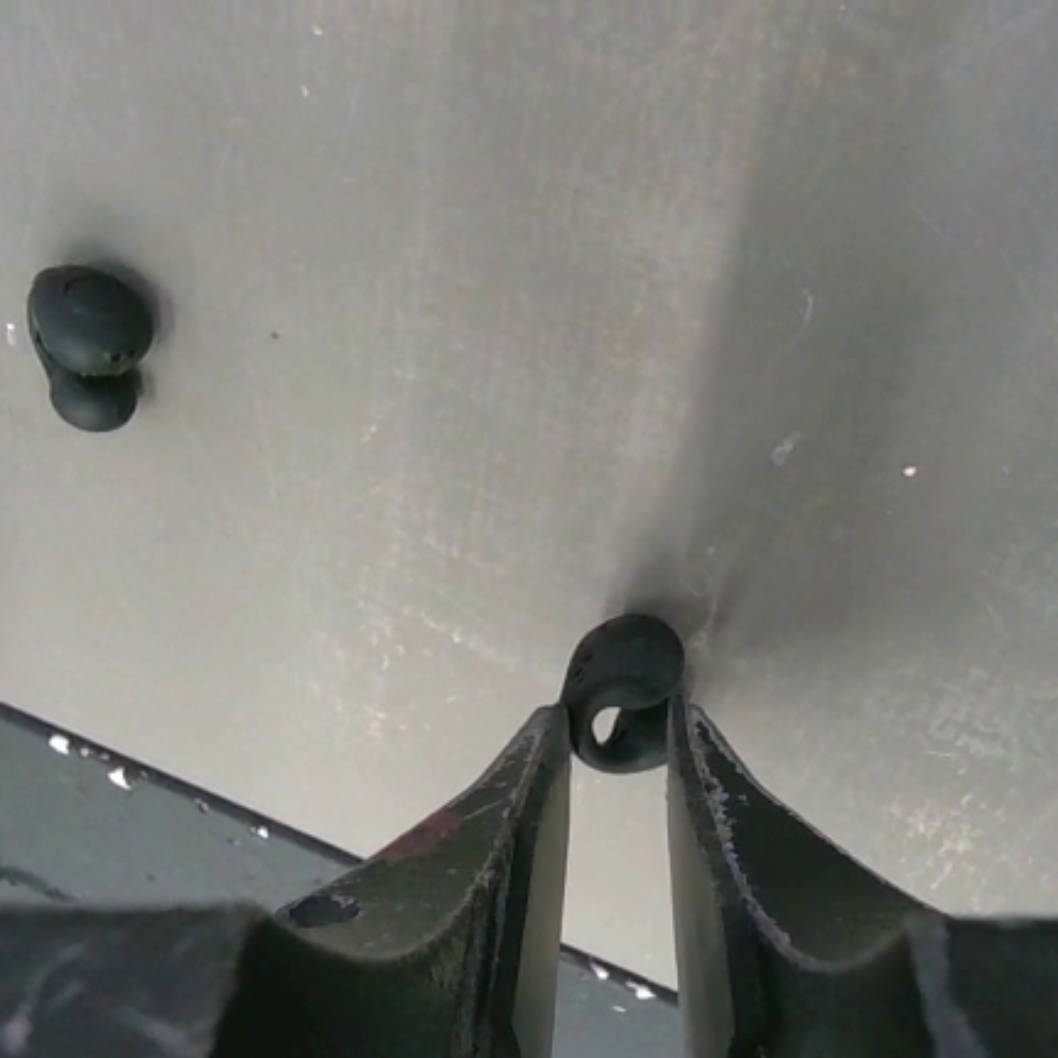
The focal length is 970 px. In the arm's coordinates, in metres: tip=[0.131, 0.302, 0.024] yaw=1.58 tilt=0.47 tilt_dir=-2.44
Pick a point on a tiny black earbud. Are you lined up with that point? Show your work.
Tiny black earbud: pixel (92, 325)
Where the gripper would land: (627, 716)
Gap right in the image ≈ -0.087 m
Gap up in the image ≈ 0.054 m
Image right, in the arm's axes = (cos(yaw), sin(yaw)) = (cos(1.58), sin(1.58)) = (-0.009, 1.000)
Image up, in the arm's axes = (-sin(yaw), cos(yaw)) = (-1.000, -0.009)
Move = gap right × image right + gap up × image up = -0.087 × (-0.009, 1.000) + 0.054 × (-1.000, -0.009) = (-0.053, -0.087) m
Target = tip + move = (0.131, 0.302) + (-0.053, -0.087) = (0.078, 0.215) m
Length of the move = √((-0.053)² + (-0.087)²) = 0.102 m
Lined up (within 0.02 m)? 0.102 ≥ 0.02, so no
